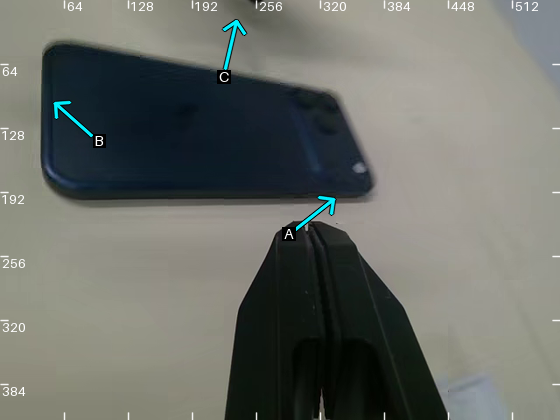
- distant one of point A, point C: Point C.
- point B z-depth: 5 in.
